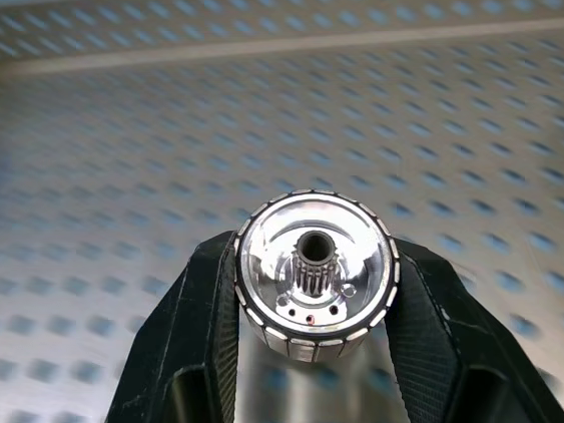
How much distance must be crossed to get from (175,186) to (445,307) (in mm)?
129

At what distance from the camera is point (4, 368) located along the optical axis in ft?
0.42

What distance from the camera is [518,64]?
0.665 feet

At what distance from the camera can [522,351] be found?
0.204ft

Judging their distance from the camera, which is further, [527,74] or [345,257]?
[527,74]

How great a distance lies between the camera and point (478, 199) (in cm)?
15.4

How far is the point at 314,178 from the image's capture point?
0.549 ft

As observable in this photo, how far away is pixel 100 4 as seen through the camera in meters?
0.22

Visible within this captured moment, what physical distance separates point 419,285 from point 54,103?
0.22 meters

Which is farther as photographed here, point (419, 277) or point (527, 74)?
point (527, 74)

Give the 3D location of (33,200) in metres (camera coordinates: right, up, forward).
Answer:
(-0.113, 0.005, 0.173)

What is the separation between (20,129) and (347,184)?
17.7 cm

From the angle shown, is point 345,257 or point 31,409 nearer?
point 345,257

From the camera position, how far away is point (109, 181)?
0.18 metres

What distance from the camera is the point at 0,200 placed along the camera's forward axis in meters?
0.17

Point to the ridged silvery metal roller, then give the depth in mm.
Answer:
[316,275], 84 mm

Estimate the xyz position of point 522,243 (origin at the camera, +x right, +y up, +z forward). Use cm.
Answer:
(8.4, -1.1, 14.1)

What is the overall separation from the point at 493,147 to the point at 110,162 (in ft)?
0.56
